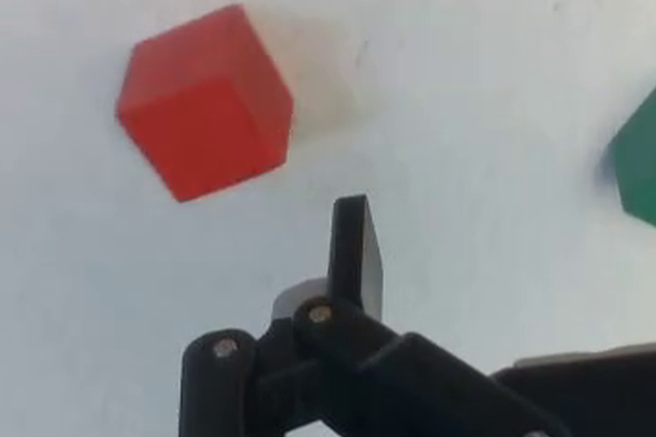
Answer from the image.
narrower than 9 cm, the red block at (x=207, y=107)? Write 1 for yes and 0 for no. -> 1
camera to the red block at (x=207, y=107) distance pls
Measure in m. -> About 0.427 m.
